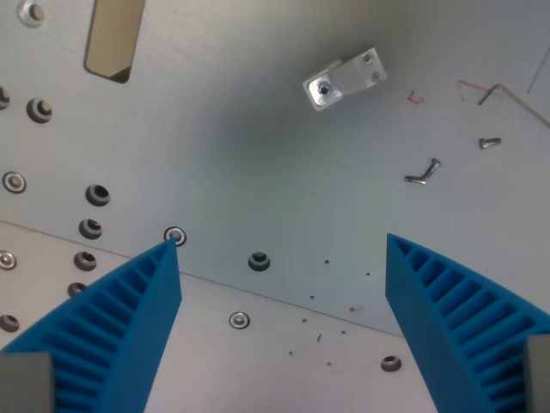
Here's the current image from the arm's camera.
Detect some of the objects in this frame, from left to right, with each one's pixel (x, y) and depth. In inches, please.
1. small metal screw: [4, 97], 14.4 in
2. small metal screw: [8, 261], 16.6 in
3. small metal screw: [13, 181], 15.5 in
4. small metal screw: [175, 232], 16.1 in
5. small metal screw: [239, 320], 17.4 in
6. silver metal bracket: [339, 79], 13.3 in
7. small metal screw: [421, 181], 15.3 in
8. small metal screw: [483, 144], 14.8 in

